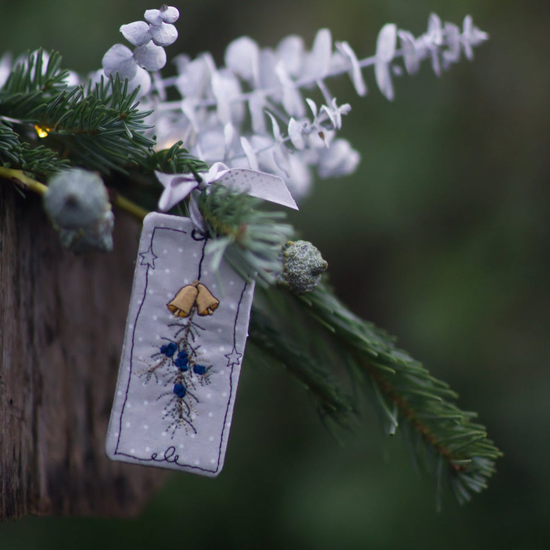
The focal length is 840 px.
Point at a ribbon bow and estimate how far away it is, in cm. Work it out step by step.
Position in the image: (225, 178)
Opposite edges: (164, 188), (285, 186)
Apparent size = sqrt((285 - 164)^2 + (188 - 186)^2) = 121 px
Physical size: about 5.4 cm
Distance = focal length * physical size / apparent size = 840 * 5.4 / 121 = 37.5 cm
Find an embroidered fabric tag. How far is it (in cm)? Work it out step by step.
Position in the image: (179, 354)
Opposite edges: (170, 467), (189, 220)
Apparent size = sqrt((189 - 170)^2 + (467 - 220)^2) = 248 px
Physical size: about 11.1 cm
Distance = focal length * physical size / apparent size = 840 * 11.1 / 248 = 37.6 cm
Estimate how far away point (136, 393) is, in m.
0.38
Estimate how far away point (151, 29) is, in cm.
37.0
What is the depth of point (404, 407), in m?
0.42
